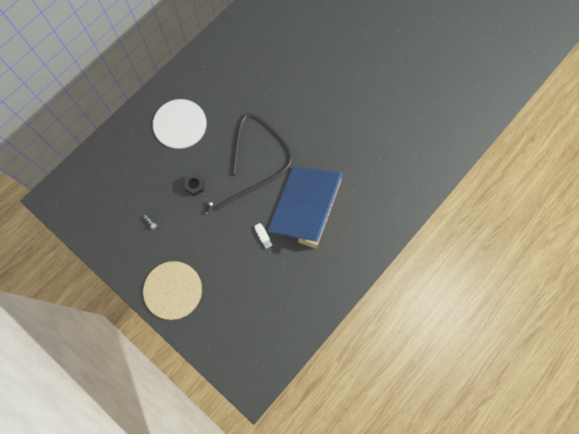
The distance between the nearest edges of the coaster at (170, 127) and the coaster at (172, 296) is 8.3 inches.
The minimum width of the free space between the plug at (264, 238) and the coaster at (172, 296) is 4.8 inches.
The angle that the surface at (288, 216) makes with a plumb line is 59°.
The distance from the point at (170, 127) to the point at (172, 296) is 12.2 inches.
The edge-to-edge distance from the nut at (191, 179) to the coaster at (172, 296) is 4.8 inches.
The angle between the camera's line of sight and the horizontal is 75°.
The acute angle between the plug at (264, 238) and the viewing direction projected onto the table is 30°.
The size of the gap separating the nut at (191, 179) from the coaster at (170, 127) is 2.3 inches.
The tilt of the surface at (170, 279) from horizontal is 0°.
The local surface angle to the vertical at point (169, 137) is 90°.
